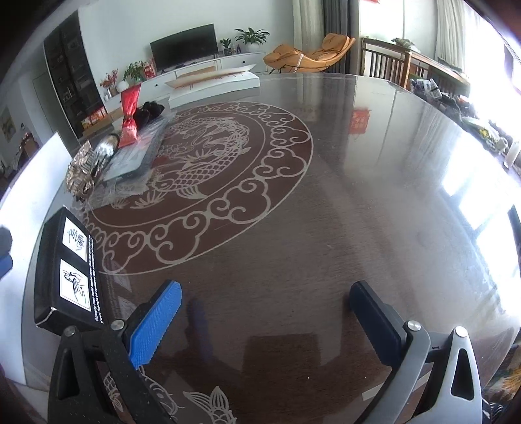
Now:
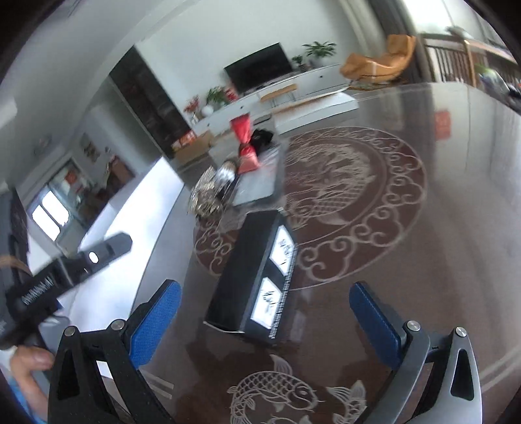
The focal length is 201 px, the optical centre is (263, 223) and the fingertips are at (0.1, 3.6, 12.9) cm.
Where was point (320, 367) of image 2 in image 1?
[171, 367]
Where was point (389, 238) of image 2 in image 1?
[251, 214]
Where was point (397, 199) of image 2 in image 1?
[270, 172]
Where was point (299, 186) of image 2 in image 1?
[168, 158]
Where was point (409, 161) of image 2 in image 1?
[296, 135]
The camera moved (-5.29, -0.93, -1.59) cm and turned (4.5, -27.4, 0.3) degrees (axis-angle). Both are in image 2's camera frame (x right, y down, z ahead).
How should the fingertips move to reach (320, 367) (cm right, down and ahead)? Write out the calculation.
Same point in image 1: (171, 367)
Lens distortion: too large to triangulate
Depth ≈ 11.8 cm
Right of the camera ≈ 4.3 cm
Down from the camera ≈ 10.8 cm
Offset = (right, down, depth) − fingertips = (4.3, 10.8, 11.8) − (0.1, 3.6, 12.9) = (4.2, 7.2, -1.1) cm
Between the fingers? no
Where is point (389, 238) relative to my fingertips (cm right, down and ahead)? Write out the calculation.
Same point in image 1: (251, 214)
Lens distortion: too large to triangulate
Depth ≈ 16.1 cm
Right of the camera ≈ 11.7 cm
Down from the camera ≈ 1.4 cm
Offset = (right, down, depth) − fingertips = (11.7, 1.4, 16.1) − (0.1, 3.6, 12.9) = (11.6, -2.2, 3.2) cm
Between the fingers? no
